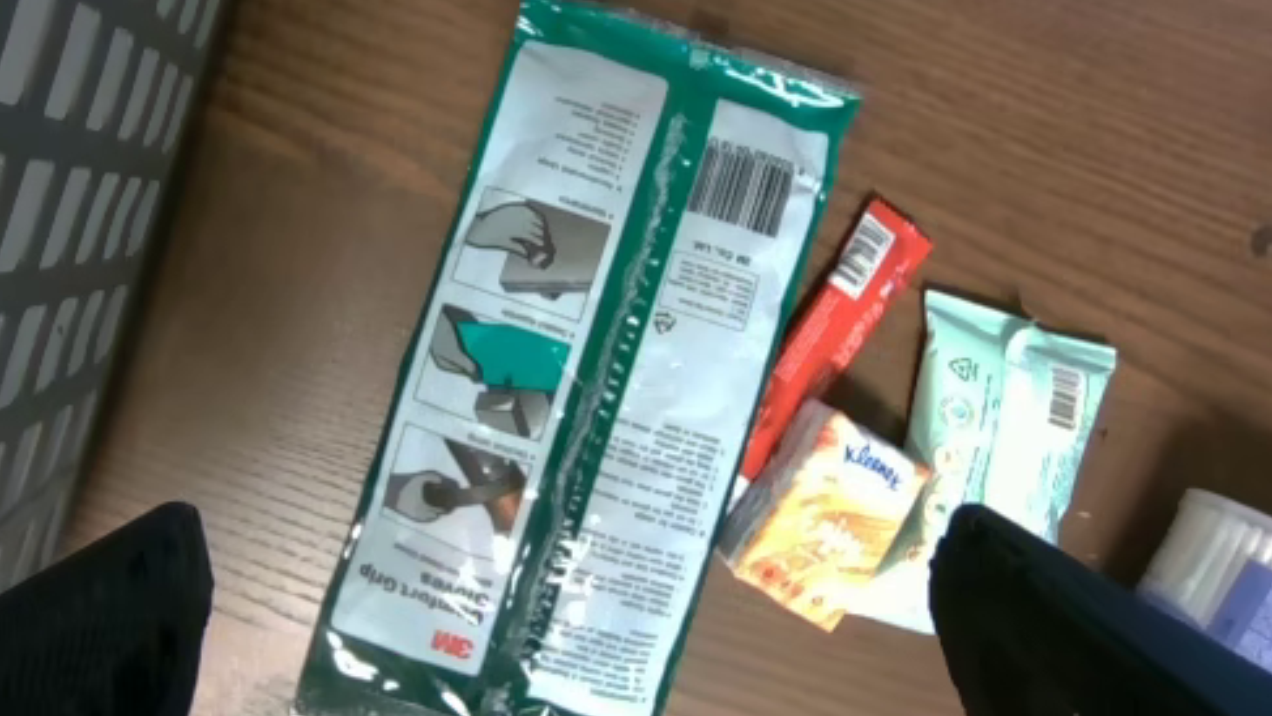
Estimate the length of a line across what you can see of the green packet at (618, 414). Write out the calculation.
Actual span ≈ 13.1 cm
Edge pixels: (411, 347), (739, 453)
Span in the image = sqrt((739 - 411)^2 + (453 - 347)^2) = 345 px
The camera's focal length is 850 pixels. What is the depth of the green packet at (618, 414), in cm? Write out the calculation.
Depth = focal length * actual span / span in the image = 850 * 13.1 / 345 = 32.3 cm
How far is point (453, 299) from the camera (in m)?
0.321
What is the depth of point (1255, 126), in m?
0.367
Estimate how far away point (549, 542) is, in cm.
31.9
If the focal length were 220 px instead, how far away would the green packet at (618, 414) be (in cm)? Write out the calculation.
Depth = focal length * actual span / span in the image = 220 * 13.1 / 345 = 8.4 cm
